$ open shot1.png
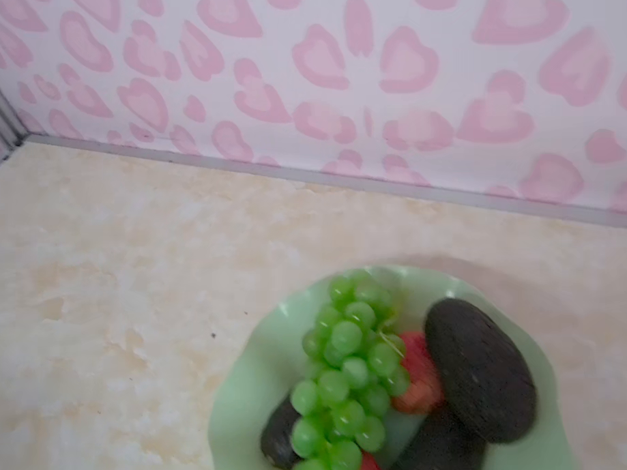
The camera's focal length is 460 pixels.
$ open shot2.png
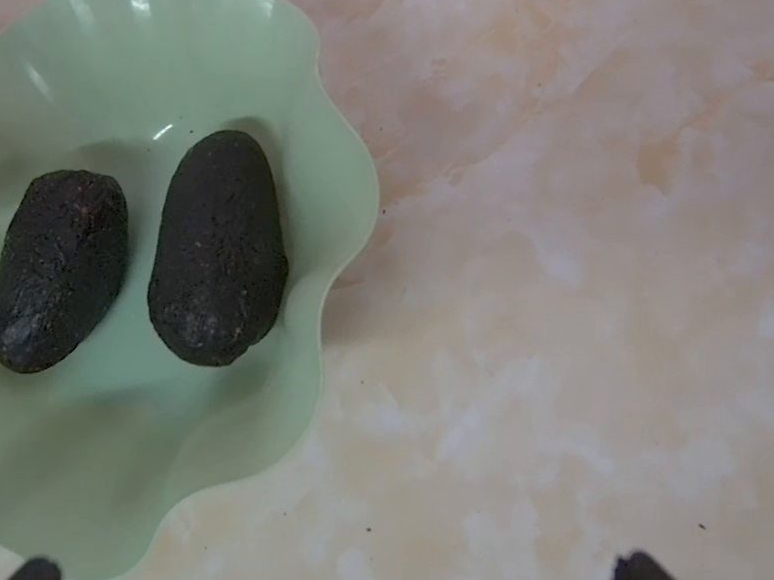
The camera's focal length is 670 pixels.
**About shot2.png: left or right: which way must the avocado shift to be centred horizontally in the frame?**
right

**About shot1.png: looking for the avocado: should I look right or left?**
right

